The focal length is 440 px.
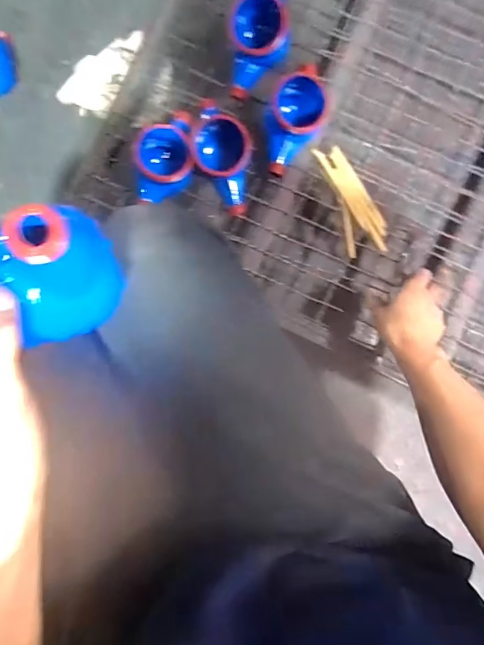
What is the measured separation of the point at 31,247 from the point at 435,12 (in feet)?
2.580

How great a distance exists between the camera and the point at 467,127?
0.688 metres

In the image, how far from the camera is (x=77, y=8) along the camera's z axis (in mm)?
797

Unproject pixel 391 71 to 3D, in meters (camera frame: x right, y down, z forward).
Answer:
(0.233, -0.391, 0.683)

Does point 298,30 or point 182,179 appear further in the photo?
point 298,30

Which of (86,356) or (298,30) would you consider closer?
(86,356)

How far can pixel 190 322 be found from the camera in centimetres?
36.4

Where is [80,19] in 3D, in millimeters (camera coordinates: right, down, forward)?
(-294, -552, 800)

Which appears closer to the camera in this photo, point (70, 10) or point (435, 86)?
point (435, 86)

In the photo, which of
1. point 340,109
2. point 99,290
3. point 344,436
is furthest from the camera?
point 340,109

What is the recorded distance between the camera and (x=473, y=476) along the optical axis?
389 mm

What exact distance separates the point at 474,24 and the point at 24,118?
775 millimetres

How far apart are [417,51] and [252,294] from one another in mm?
576

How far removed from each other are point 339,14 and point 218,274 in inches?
22.90

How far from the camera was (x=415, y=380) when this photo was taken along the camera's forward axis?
1.593 feet

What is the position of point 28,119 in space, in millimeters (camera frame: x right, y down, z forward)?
(-383, -365, 787)

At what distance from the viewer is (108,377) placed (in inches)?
14.55

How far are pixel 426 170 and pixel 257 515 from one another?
575mm

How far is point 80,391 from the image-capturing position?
14.26 inches

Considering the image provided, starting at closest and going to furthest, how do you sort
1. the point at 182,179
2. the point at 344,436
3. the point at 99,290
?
the point at 99,290, the point at 344,436, the point at 182,179

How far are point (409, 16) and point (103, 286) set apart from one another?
698 millimetres

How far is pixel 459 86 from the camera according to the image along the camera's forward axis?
670mm

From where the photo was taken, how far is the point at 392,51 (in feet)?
2.239
